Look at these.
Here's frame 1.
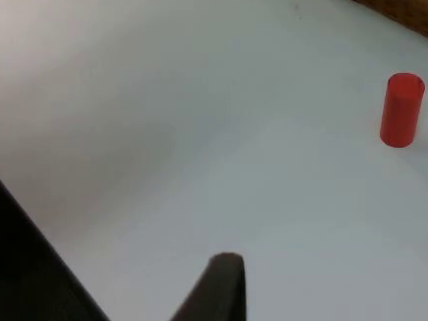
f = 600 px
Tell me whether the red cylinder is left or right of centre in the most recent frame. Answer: Right
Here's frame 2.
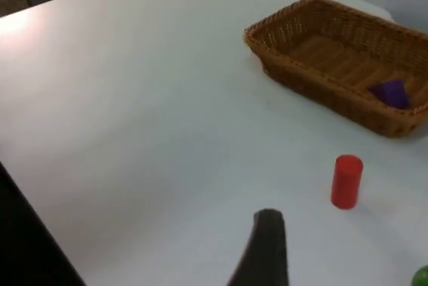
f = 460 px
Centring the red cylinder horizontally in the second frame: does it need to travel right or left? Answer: Left
